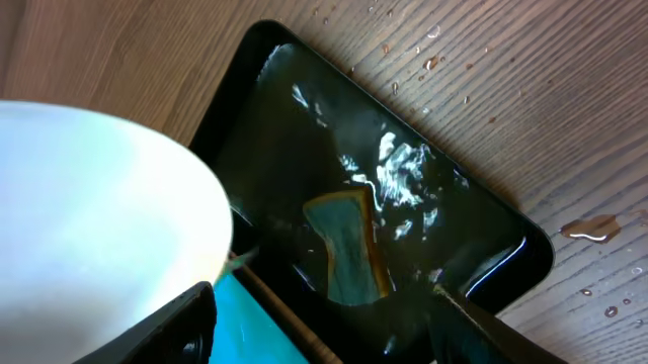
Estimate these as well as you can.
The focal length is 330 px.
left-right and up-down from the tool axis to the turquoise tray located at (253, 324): left 3.0in / down 8.8in
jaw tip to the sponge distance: 7.9in
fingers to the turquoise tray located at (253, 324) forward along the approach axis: 7.5in
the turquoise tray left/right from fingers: left 3.0in
